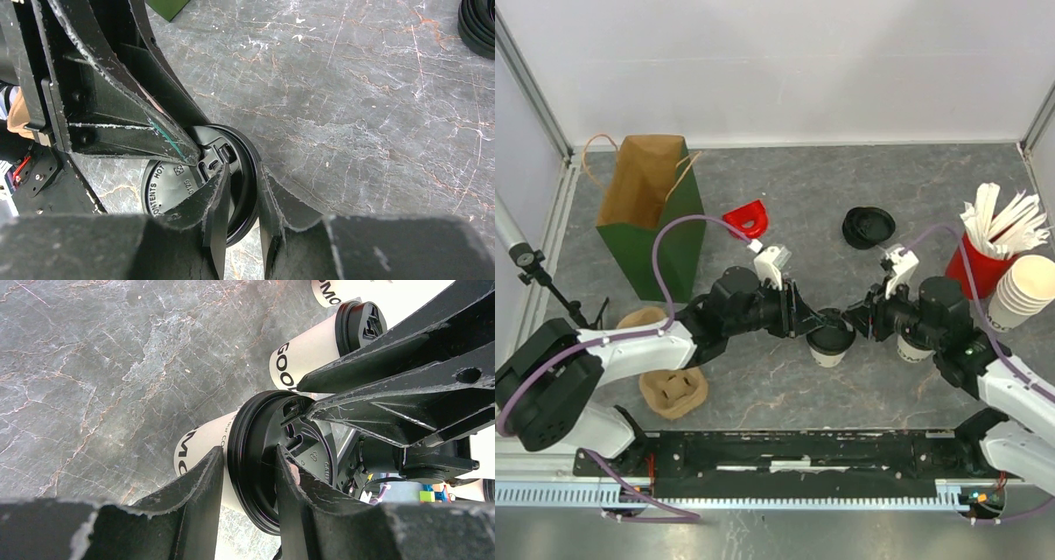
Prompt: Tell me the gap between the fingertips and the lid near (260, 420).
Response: 22 mm.

